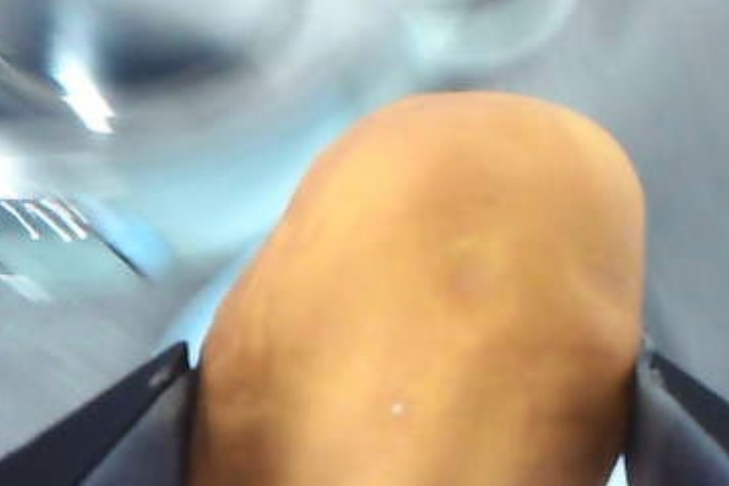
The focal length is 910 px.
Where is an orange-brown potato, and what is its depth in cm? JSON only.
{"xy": [421, 350], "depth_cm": 10.5}
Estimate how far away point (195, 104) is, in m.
0.249
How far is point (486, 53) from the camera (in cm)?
26.8
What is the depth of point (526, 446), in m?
0.107
